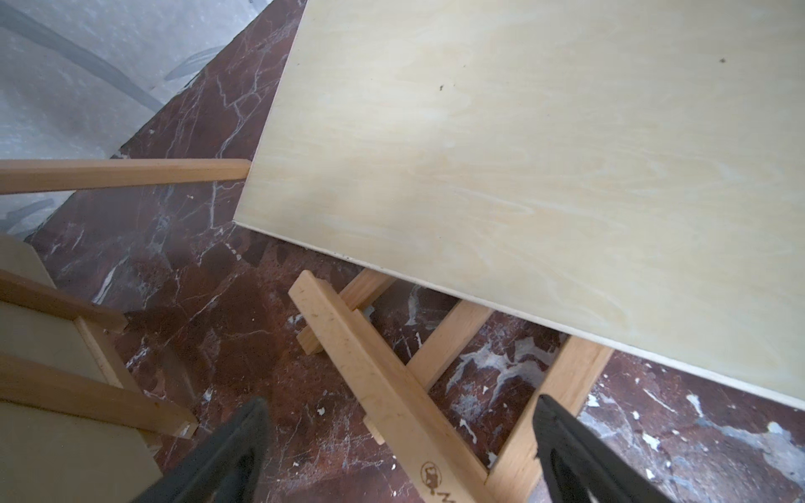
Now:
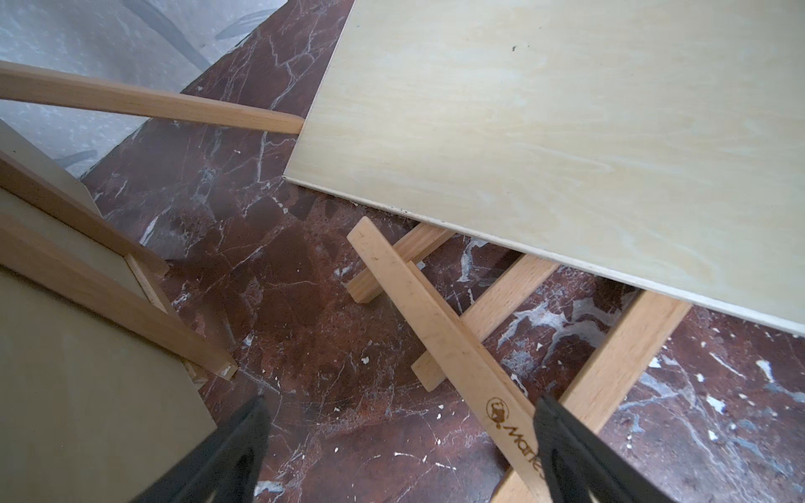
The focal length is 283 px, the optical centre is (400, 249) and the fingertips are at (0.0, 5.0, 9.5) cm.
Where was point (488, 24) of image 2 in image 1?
[417, 62]
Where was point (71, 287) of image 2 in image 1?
out of view
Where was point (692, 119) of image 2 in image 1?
[603, 160]
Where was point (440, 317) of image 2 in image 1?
[375, 377]
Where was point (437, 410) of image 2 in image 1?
[392, 460]
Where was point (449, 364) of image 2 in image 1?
[385, 426]
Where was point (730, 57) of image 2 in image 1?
[636, 98]
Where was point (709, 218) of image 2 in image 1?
[618, 265]
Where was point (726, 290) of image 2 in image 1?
[639, 336]
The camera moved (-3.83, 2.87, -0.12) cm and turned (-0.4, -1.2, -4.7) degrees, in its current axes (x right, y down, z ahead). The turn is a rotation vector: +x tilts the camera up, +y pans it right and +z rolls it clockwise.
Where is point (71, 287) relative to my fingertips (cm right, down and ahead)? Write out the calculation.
Same point in image 1: out of view, so can't triangulate
Depth by eye ≈ 16.6 cm
Right of the camera ≈ -19.4 cm
Down from the camera ≈ 2.1 cm
Offset = (right, down, depth) - fingertips = (-19.4, 2.1, 16.6) - (0.0, 5.0, 9.5) = (-19.4, -2.9, 7.1) cm
If I closed now, would that point be between the fingertips? no
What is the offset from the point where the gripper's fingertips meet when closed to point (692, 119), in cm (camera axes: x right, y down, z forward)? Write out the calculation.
Same point in image 1: (603, 160)
Lens distortion: small
With the camera's turn undone = (603, 160) rotated by (0.4, 1.2, 4.7) degrees = (619, 174)
Shift in x = 619 - 692 = -73 px
Pixels from centre = 619 - 400 = 219 px
Depth = (focal length × move right - pixels from centre × move ahead) / shift = (283 × (-3.83) - 219 × (-0.12)) / (-73) = (-1083.89 - (-26.28)) / (-73) = -1057.61 / (-73) = 14.5 cm
Right of the camera ≈ 15.0 cm
Down from the camera ≈ -6.2 cm
Offset = (right, down, depth) - fingertips = (15.0, -6.2, 14.5) - (0.0, 5.0, 9.5) = (15.0, -11.2, 5.0) cm
If I closed now, would that point be between the fingertips? no
